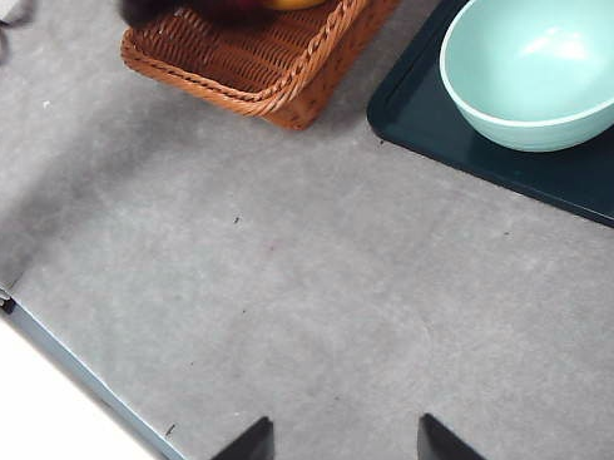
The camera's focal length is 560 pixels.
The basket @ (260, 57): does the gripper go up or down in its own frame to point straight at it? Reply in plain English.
For pointing at the basket @ (260, 57), the required vertical shift in the gripper frame is up.
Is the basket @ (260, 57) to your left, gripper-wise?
yes
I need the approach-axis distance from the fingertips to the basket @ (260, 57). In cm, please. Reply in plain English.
The gripper's remaining advance to be level with the basket @ (260, 57) is 41.2 centimetres.
